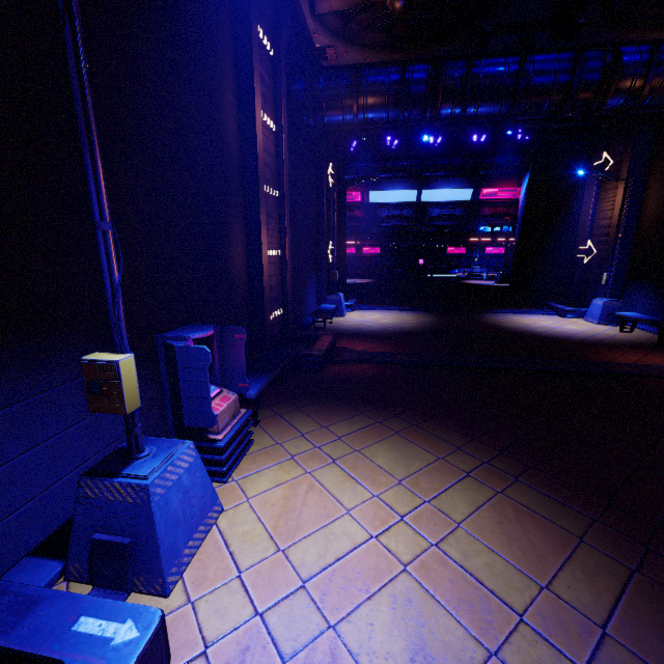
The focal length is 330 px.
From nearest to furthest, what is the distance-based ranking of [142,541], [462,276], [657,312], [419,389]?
[142,541], [419,389], [657,312], [462,276]

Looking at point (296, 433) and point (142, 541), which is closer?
point (142, 541)

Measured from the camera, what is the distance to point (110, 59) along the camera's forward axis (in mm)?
3992

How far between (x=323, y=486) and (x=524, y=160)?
114 ft

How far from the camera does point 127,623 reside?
7.69ft

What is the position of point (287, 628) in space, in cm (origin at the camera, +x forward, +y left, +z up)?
(271, 36, -242)

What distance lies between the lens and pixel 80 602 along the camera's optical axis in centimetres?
248

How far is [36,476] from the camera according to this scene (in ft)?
10.9

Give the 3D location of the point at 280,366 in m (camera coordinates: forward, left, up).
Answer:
(6.78, 1.05, -0.71)

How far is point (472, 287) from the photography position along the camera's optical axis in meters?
27.9

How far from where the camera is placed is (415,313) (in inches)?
643

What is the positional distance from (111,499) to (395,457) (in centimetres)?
356

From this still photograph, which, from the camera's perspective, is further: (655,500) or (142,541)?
(655,500)

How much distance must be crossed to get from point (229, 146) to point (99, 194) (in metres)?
5.21

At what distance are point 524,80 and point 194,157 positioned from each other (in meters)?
10.4

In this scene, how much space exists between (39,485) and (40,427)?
0.58 metres

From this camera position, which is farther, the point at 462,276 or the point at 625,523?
the point at 462,276

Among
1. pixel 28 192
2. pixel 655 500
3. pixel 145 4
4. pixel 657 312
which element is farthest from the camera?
pixel 657 312

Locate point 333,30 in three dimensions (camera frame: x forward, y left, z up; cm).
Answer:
(861, -4, 782)

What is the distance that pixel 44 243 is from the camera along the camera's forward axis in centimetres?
330

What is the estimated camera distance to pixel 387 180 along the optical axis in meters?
31.3

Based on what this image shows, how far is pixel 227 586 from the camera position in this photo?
3047mm

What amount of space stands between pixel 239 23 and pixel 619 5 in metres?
8.78
